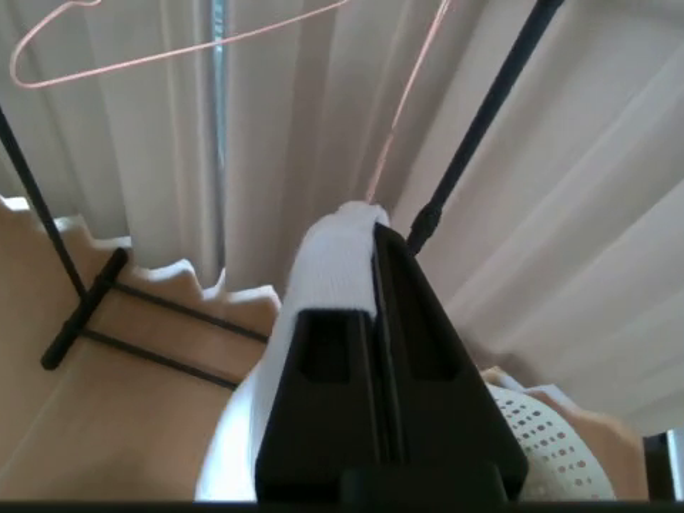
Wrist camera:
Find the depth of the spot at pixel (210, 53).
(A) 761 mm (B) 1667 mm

A

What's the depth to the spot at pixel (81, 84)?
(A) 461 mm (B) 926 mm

B

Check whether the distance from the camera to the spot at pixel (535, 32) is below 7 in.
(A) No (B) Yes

A

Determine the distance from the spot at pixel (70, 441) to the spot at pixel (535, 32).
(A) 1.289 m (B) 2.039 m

A

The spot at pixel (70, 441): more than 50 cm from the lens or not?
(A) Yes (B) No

A

